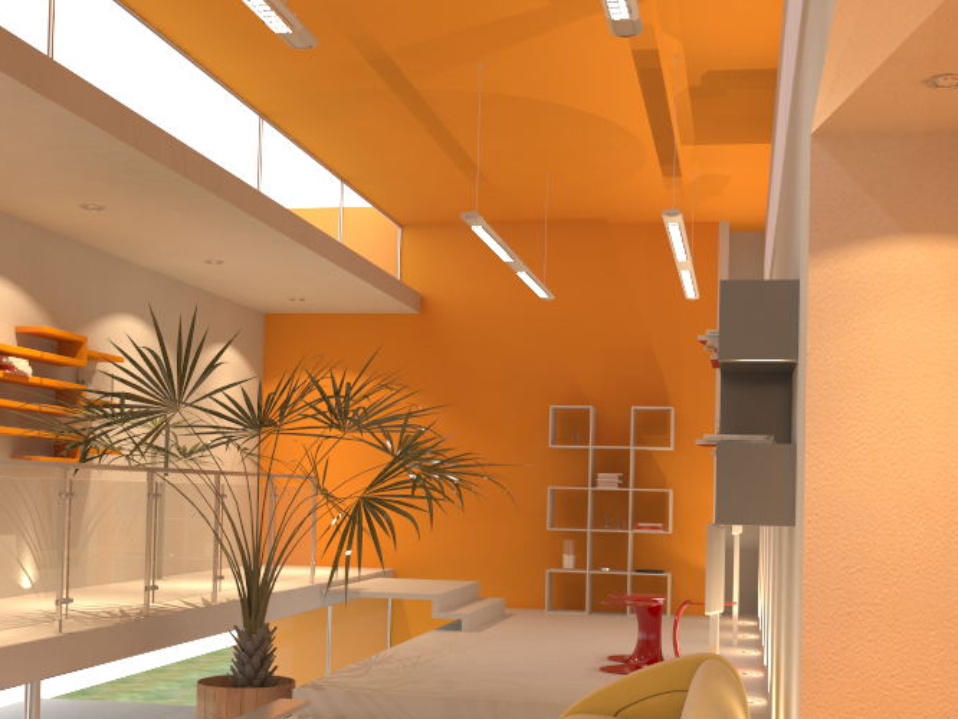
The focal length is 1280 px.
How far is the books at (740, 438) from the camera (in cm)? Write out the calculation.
Opposite edges: (698, 441), (774, 440)
Real size ≈ 25.9 cm
Apparent size = sqrt((774 - 698)^2 + (441 - 440)^2) = 76 px
Depth = focal length * real size / apparent size = 1280 * 25.9 / 76 = 436.2 cm
